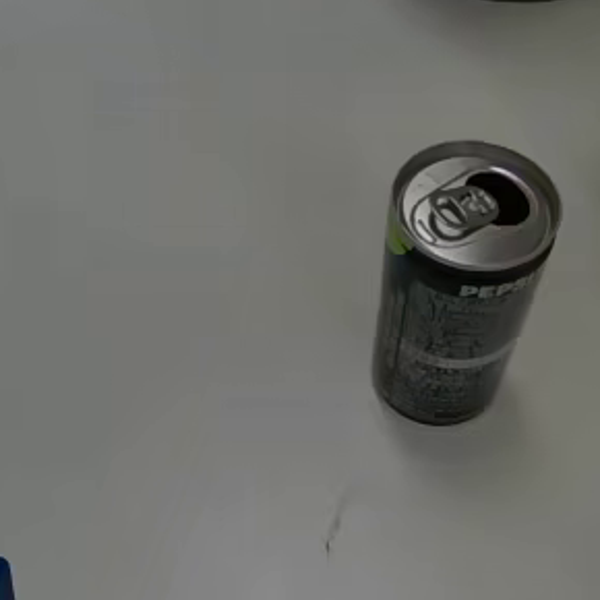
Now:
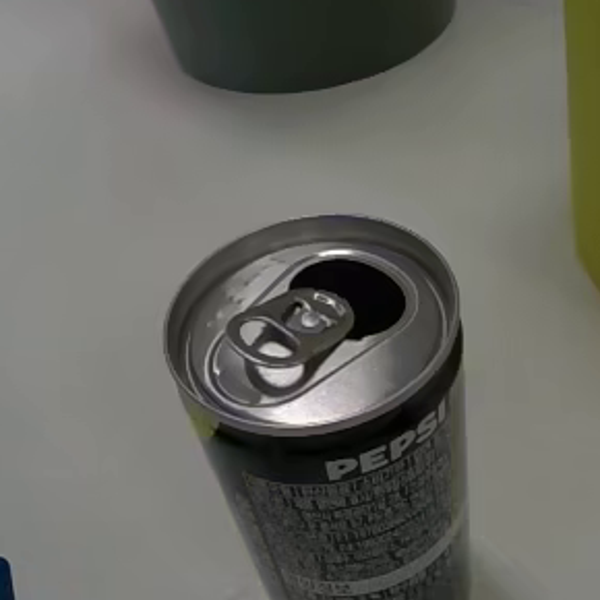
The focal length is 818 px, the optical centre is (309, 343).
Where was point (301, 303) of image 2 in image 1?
[471, 194]
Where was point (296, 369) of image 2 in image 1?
[459, 230]
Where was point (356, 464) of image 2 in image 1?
[477, 291]
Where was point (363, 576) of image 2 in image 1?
[448, 356]
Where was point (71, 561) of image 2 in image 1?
[244, 304]
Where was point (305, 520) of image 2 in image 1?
[434, 313]
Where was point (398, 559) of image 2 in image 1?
[472, 353]
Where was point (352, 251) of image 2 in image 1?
[510, 173]
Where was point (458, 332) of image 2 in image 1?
[553, 239]
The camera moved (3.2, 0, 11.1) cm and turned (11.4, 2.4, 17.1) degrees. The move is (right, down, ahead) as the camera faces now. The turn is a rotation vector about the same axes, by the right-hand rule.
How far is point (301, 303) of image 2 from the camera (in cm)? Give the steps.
Same point in image 1: (471, 194)
Lens distortion: small
Corrected for the turn = (471, 194) rotated by (-11.4, -2.4, -17.1) degrees = (407, 322)
Disparity in x = 407 − 301 = 106 px
Pixels from centre = 407 − 309 = 98 px
Depth = (focal length × move right − pixels from centre × move ahead) ÷ disparity = (818 × 3.2 − 98 × 11.1) ÷ 106 = (2617.6 − 1087.8) ÷ 106 = 1529.8 ÷ 106 = 14.4 cm
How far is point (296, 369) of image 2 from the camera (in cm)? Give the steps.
Same point in image 1: (459, 230)
Lens distortion: small
Corrected for the turn = (459, 230) rotated by (-11.4, -2.4, -17.1) degrees = (407, 358)
Disparity in x = 407 − 296 = 111 px
Pixels from centre = 407 − 309 = 98 px
Depth = (focal length × move right − pixels from centre × move ahead) ÷ disparity = (818 × 3.2 − 98 × 11.1) ÷ 111 = (2617.6 − 1087.8) ÷ 111 = 1529.8 ÷ 111 = 13.8 cm
